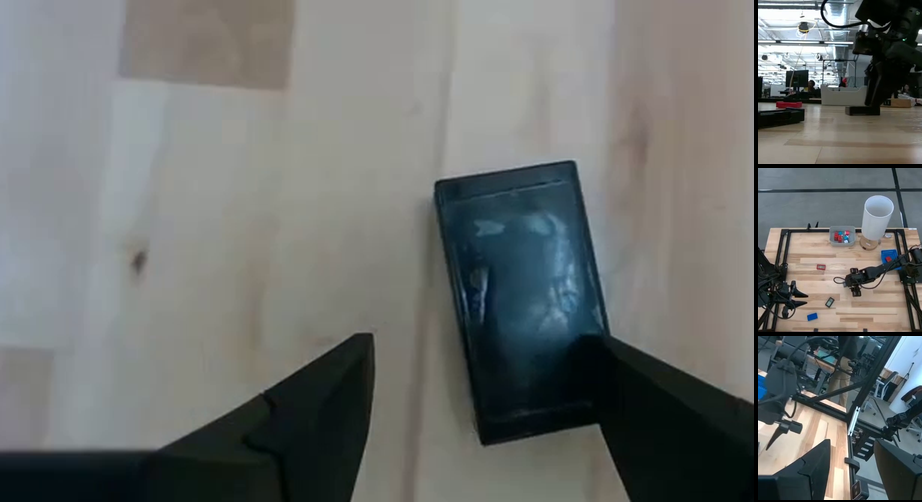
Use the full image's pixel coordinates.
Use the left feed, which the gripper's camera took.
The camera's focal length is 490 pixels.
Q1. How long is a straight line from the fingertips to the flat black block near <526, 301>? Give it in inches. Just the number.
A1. 0.6

